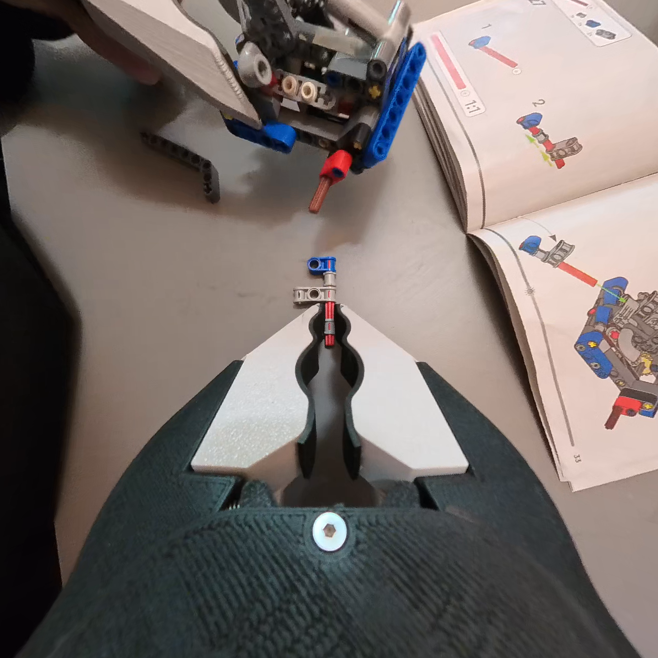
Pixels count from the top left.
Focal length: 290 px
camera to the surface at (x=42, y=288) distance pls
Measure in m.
0.166

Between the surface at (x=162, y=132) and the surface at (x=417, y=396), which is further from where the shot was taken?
surface at (x=162, y=132)

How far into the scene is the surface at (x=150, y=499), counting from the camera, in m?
0.057

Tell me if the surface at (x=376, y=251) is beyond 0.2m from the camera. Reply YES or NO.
NO.

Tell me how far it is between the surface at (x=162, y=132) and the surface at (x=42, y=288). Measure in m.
0.119

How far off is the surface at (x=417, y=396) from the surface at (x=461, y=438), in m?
0.016

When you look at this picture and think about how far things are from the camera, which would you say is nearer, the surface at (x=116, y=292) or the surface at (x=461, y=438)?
surface at (x=461, y=438)

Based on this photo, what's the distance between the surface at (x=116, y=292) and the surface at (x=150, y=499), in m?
0.158

